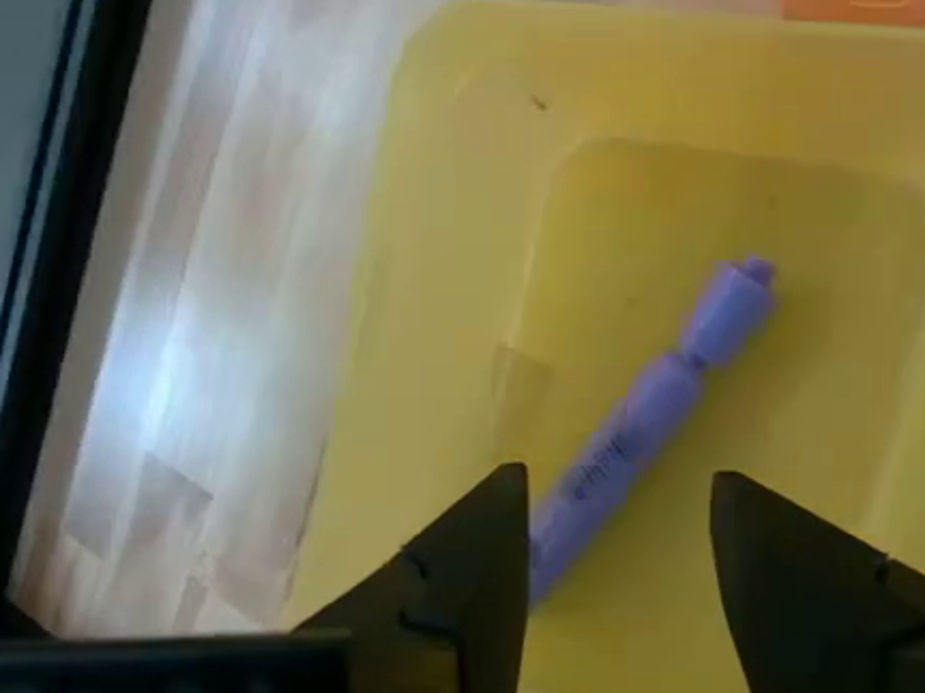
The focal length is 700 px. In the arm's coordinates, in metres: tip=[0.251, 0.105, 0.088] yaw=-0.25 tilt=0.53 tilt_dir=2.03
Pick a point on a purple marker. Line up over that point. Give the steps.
Purple marker: pixel (655, 404)
Spot straight below the gripper: (711, 463)
Error right in the image ~ -0.011 m
Error up in the image ~ 0.016 m
Image right, in the arm's axes = (cos(yaw), sin(yaw)) = (cos(-0.25), sin(-0.25)) = (0.969, -0.247)
Image up, in the arm's axes = (-sin(yaw), cos(yaw)) = (0.247, 0.969)
Move = error right * image right + error up * image up = -0.011 * (0.969, -0.247) + 0.016 * (0.247, 0.969) = (-0.007, 0.018) m
New position = tip + move = (0.251, 0.105) + (-0.007, 0.018) = (0.244, 0.123) m
Length of the move = sqrt((-0.007)**2 + 0.018**2) = 0.019 m
Lined up to begin with (within 0.02 m)? 0.019 < 0.02, so yes
